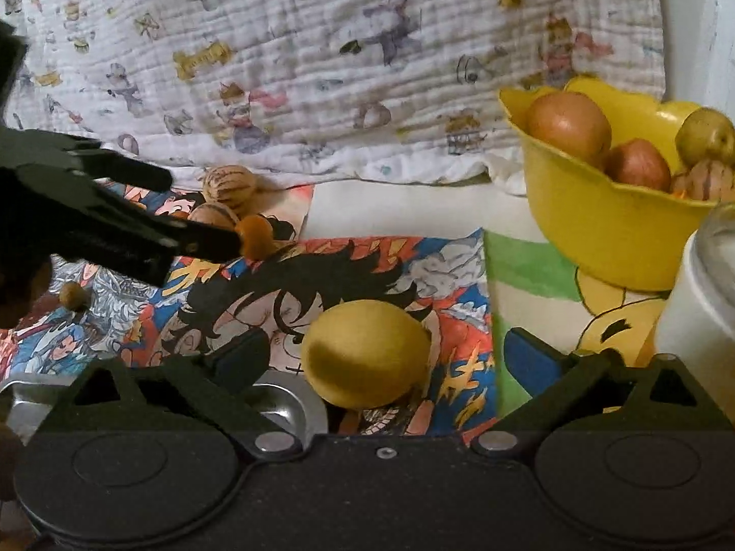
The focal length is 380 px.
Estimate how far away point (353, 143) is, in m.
0.363
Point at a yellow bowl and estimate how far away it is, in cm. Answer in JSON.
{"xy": [627, 235], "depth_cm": 18.3}
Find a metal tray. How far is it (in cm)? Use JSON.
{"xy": [285, 398], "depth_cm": 18.6}
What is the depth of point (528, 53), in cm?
28.7
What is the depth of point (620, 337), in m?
0.202
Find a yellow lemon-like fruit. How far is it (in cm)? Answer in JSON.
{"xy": [364, 352], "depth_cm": 16.7}
